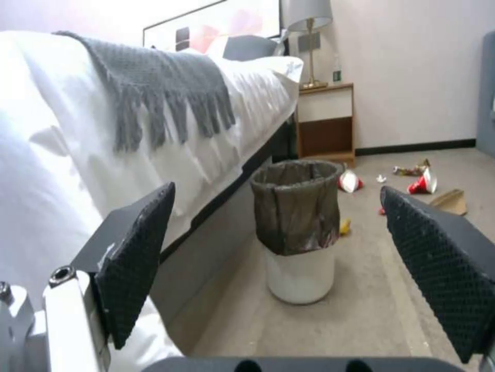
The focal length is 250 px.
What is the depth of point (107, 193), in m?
0.36
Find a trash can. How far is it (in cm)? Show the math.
Position in the image: (296, 204)
Edge pixels: (256, 229), (338, 234)
Size in the image = sqrt((338 - 256)^2 + (234 - 229)^2) = 82 px
True size: about 21.1 cm
Depth = focal length * true size / size in the image = 250 * 21.1 / 82 = 64.3 cm
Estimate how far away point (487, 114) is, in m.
1.53
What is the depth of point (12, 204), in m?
0.24
